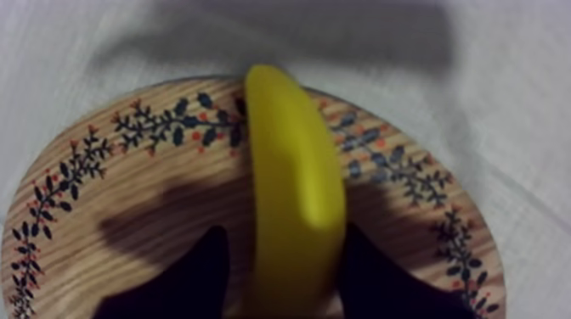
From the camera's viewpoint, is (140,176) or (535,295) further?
(535,295)

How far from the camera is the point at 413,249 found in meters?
0.136

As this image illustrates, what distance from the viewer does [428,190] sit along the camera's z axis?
13.2 cm

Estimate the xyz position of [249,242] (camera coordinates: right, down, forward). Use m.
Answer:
(-0.020, 0.035, 0.138)

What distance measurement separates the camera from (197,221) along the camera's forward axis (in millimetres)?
136

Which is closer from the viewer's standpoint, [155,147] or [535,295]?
[155,147]

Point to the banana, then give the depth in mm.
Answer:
[293, 178], 100 mm

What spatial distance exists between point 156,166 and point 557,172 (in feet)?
0.681

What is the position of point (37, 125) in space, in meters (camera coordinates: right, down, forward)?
(-0.134, -0.018, 0.133)

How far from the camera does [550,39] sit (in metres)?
0.136

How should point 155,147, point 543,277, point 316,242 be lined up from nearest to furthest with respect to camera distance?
point 316,242
point 155,147
point 543,277

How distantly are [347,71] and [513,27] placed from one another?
9.7 centimetres

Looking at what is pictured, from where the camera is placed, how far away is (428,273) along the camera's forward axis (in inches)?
5.42

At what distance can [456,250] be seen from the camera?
0.443ft

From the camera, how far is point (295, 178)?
0.100 metres

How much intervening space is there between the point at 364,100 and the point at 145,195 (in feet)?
0.338

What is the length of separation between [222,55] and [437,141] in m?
0.102

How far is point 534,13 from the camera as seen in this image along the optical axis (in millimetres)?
134
